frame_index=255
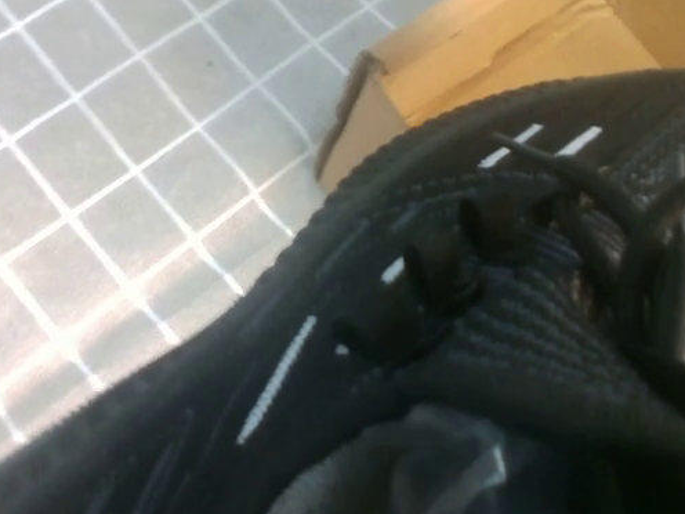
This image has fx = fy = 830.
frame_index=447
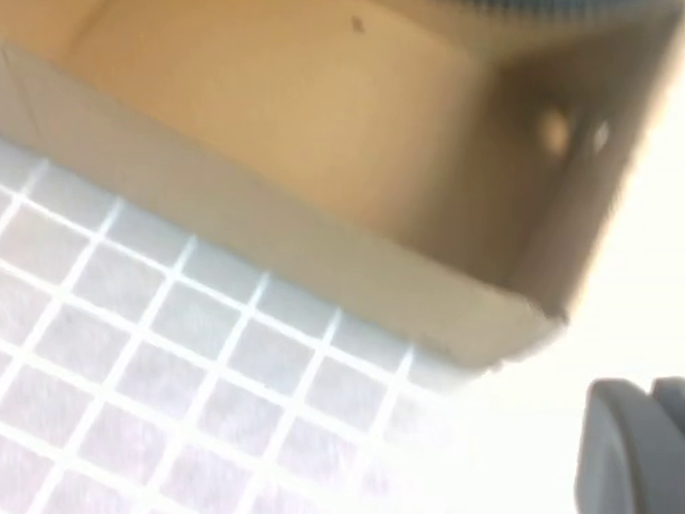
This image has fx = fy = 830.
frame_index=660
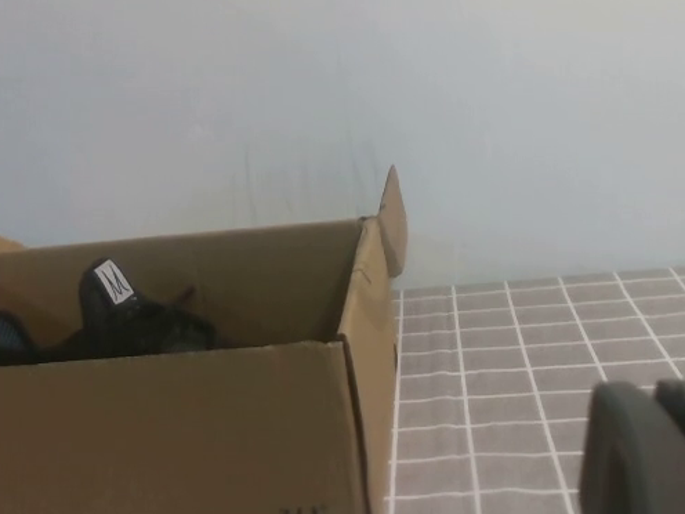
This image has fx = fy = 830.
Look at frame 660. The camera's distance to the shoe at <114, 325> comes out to 54 cm.
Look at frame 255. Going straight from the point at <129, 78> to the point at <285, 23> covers 9 cm.
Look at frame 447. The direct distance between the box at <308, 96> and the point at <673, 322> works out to 27 cm.
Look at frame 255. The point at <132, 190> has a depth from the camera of 42 cm.
